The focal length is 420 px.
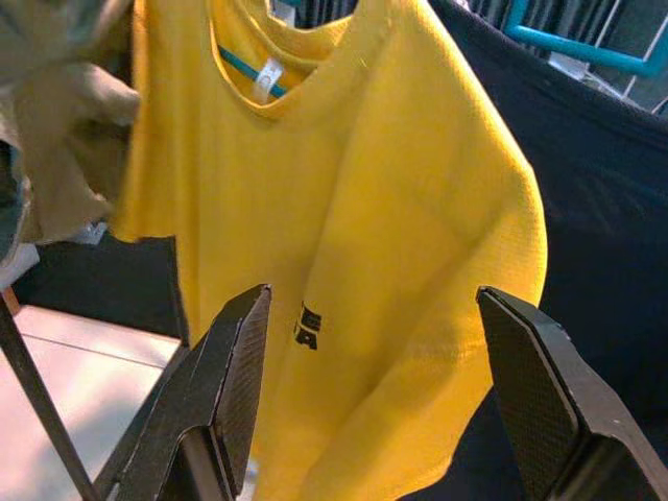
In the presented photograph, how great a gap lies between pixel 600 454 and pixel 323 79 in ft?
0.578

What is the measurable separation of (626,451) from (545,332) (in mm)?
25

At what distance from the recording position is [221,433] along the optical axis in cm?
7.0

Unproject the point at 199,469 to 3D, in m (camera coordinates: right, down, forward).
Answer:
(-0.022, 0.037, 0.068)

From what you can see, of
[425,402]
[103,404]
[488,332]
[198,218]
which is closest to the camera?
[488,332]

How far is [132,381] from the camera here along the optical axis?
0.834 metres

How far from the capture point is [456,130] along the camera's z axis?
0.471 ft

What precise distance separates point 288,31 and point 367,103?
0.093 meters

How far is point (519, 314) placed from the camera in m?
0.092

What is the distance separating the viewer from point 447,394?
154 mm

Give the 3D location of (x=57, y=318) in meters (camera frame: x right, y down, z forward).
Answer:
(-0.597, 0.158, 0.898)

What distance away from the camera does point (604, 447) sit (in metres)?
0.066

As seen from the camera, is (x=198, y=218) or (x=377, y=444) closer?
(x=377, y=444)

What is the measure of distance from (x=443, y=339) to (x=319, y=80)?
0.425 feet

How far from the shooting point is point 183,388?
73 millimetres

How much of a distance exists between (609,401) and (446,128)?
0.102 m

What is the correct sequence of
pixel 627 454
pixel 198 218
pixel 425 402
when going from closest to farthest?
pixel 627 454
pixel 425 402
pixel 198 218

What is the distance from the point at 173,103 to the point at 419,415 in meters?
0.275

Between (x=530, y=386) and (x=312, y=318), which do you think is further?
(x=312, y=318)

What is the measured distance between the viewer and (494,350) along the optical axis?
10.2 cm

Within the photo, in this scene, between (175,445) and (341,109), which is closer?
(175,445)

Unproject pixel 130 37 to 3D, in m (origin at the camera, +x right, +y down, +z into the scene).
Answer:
(-0.147, -0.151, 0.300)

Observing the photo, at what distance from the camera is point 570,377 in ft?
0.247
